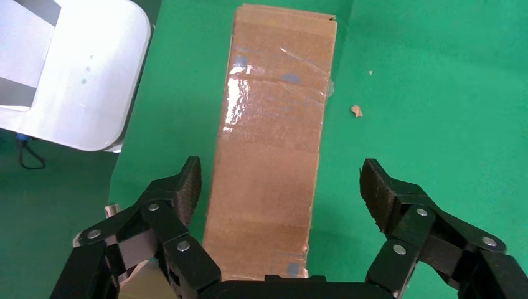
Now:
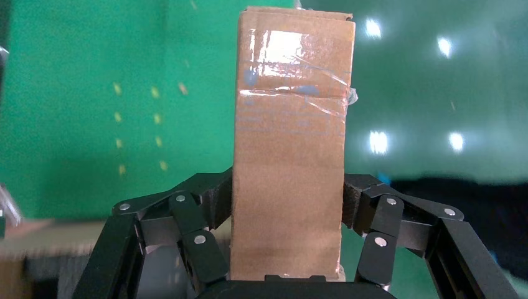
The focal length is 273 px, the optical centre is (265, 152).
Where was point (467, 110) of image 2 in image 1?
out of view
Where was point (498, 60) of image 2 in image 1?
out of view
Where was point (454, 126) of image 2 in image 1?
out of view
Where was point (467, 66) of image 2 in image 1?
out of view
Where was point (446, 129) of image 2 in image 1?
out of view
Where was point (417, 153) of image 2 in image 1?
out of view
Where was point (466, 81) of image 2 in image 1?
out of view
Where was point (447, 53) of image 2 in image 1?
out of view
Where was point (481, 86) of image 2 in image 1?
out of view
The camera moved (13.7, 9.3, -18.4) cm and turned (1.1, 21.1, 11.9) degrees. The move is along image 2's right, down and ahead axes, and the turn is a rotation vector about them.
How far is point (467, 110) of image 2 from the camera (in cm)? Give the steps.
Match in image 1: out of view, so can't triangulate
Depth by eye ≈ 75.1 cm
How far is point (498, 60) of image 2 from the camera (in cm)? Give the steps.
Match in image 1: out of view, so can't triangulate
Depth by eye ≈ 75.6 cm
